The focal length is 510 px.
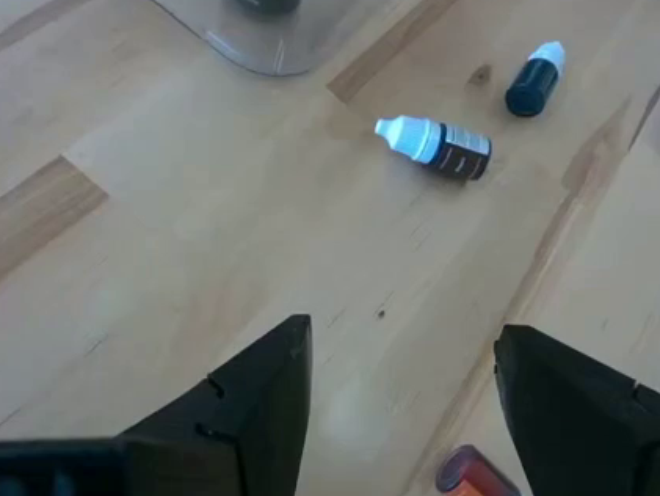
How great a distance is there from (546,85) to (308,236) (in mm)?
139

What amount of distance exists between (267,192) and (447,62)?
0.383 feet

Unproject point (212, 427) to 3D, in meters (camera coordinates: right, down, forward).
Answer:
(-0.014, 0.022, 0.062)

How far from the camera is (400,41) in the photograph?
0.241 metres

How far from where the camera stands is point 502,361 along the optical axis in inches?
3.92

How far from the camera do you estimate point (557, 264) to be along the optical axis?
0.719 ft

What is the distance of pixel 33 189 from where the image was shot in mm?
177

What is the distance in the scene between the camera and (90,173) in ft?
0.601

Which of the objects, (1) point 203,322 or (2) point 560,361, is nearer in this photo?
(2) point 560,361

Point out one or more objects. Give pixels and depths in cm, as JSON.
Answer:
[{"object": "red-capped bottle", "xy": [475, 490], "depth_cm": 16.1}]

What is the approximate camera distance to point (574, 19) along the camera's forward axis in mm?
280

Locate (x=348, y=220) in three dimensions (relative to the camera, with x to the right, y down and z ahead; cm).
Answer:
(0.8, -1.1, 20.2)

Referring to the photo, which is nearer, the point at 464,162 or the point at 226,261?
the point at 226,261

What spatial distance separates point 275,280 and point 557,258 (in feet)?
0.415

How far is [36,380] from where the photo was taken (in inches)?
6.20

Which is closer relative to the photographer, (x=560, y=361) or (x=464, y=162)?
(x=560, y=361)

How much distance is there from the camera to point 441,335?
0.638 ft

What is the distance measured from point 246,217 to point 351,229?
41 millimetres
